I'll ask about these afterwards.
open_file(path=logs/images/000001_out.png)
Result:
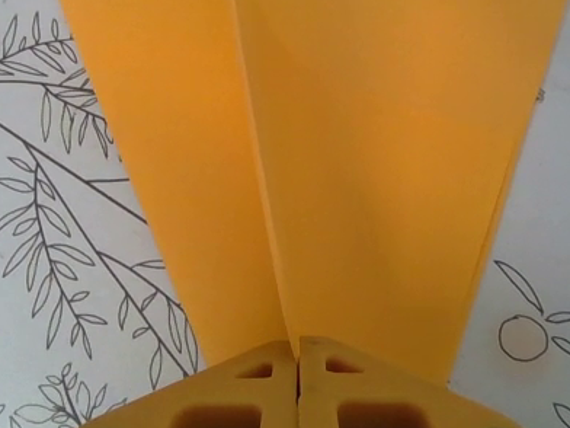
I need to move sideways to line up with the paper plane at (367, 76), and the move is 1.3cm right.
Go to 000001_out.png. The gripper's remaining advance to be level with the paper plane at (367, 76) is 3.8cm.
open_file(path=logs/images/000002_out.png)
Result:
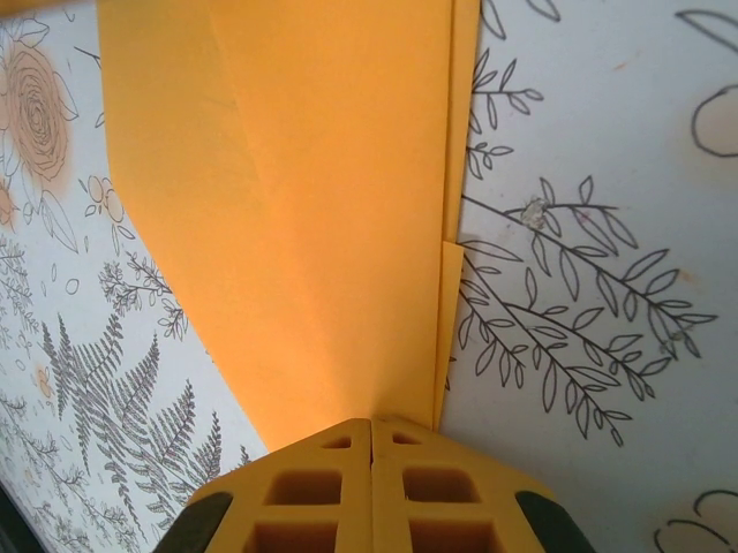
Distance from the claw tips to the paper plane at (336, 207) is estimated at 4.8cm.
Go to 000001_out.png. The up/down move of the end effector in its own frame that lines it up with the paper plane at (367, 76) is 3.7cm up.
